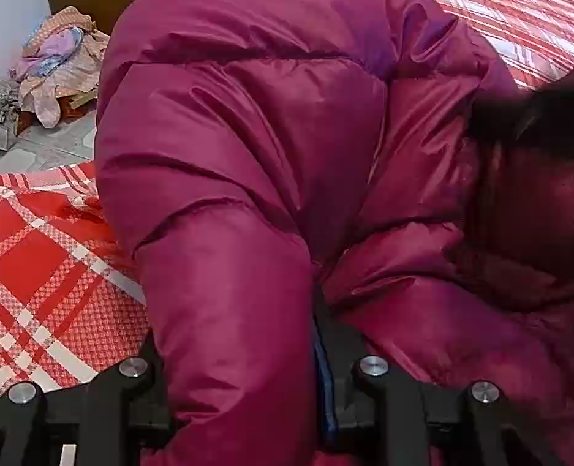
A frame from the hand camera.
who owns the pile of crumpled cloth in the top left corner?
can't tell from the photo

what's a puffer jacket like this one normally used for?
keeping warm in cold weather

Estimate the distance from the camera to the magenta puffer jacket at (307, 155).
11.2cm

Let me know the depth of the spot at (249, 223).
9.4cm

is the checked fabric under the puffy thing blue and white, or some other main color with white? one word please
red

